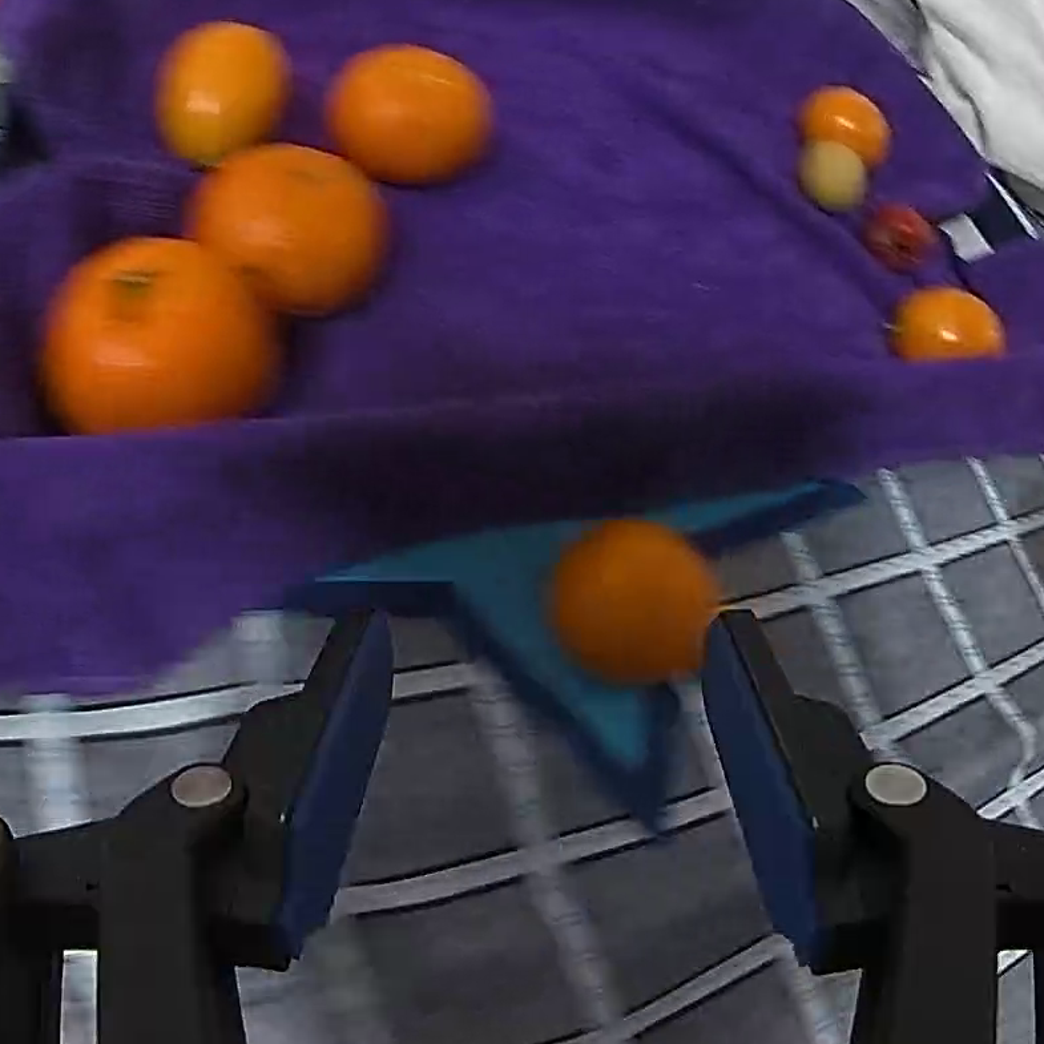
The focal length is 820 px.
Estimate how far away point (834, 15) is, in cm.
31.9
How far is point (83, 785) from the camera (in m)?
0.113
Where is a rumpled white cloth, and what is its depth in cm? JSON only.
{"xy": [1010, 32], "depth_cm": 33.6}
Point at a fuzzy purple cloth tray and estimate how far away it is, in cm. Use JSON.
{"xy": [506, 351], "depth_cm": 19.1}
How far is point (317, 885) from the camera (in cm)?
7.1
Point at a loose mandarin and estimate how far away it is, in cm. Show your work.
Location: (635, 603)
Edge pixels: (605, 680), (659, 523)
Size in pixels = √((659 - 605)² + (680 - 523)²) = 166 px
Real size ≈ 3.2 cm
Distance = focal length × real size / size in pixels = 820 × 3.2 / 166 = 15.8 cm
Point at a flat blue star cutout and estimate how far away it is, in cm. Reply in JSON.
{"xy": [563, 643], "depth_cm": 15.7}
